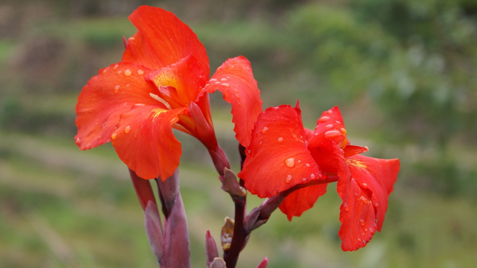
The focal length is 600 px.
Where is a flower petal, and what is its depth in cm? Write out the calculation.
Position in the image: (277, 154)
Endpoints: (269, 197), (286, 105)
Apparent size = sqrt((286 - 269)**2 + (197 - 105)**2) = 94 px
Real size ~ 4.5 cm
Distance = focal length * real size / apparent size = 600 * 4.5 / 94 = 28.7 cm
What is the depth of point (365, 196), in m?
0.30
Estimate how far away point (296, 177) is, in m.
0.29
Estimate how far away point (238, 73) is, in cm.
32.8
